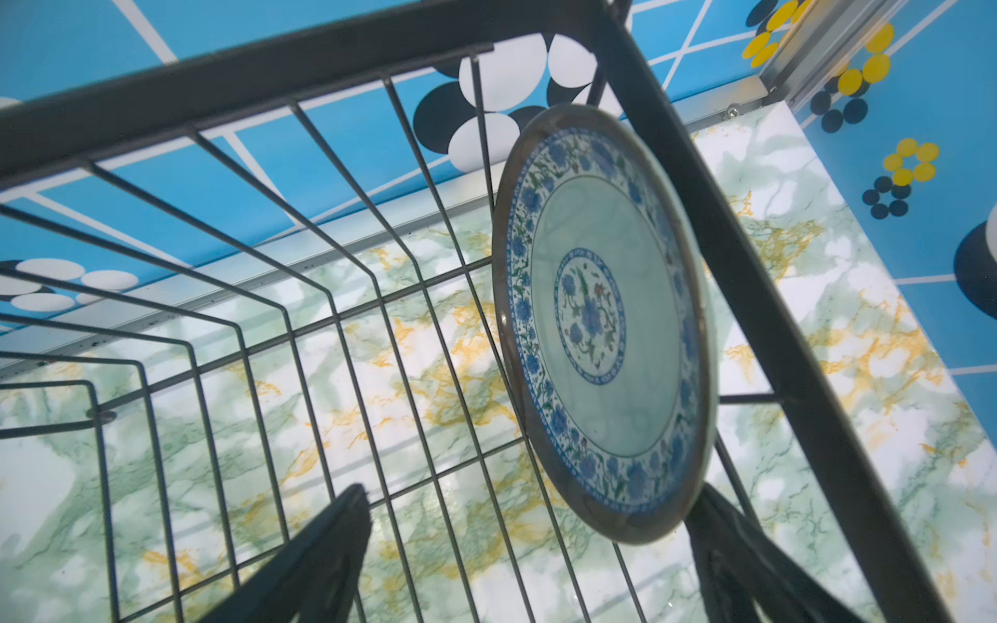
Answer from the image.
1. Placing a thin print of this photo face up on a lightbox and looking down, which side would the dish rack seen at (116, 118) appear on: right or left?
left
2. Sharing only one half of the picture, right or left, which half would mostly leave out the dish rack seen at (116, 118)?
right
